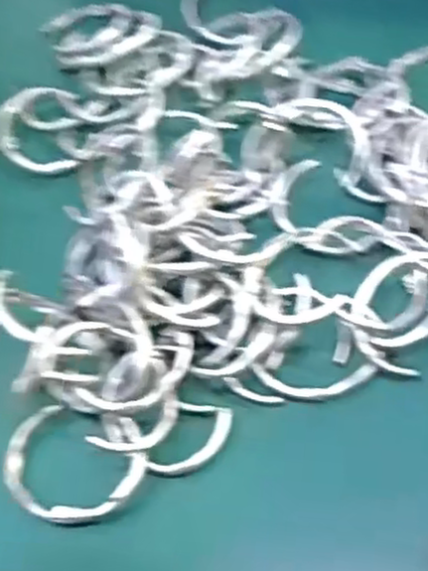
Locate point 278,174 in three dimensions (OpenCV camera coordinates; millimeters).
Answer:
(37, -62, 415)

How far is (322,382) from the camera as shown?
354 mm

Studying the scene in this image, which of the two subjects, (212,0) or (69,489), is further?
(212,0)

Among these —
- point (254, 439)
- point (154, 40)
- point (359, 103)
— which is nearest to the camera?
point (254, 439)

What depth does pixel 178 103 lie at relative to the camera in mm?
476

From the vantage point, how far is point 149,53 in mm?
485

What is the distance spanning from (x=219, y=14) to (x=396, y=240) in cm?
23.0

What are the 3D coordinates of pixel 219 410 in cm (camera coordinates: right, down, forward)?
(0.3, 6.1, 35.1)

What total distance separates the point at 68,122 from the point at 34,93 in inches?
1.61

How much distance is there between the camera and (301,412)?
0.351m

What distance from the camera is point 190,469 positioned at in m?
0.346

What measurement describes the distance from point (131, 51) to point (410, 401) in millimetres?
285

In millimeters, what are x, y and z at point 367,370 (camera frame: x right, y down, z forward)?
(75, 42, 349)

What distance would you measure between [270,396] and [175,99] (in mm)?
213

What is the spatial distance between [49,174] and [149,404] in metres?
0.180

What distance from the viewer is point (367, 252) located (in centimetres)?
37.7

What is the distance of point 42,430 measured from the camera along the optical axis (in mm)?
370

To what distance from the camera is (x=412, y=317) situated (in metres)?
0.349

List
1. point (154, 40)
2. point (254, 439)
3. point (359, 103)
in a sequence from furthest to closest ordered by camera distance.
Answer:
point (154, 40) > point (359, 103) > point (254, 439)

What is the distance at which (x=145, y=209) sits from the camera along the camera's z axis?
0.404 m

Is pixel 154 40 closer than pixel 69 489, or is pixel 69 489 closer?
pixel 69 489

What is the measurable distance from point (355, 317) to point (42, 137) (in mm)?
238
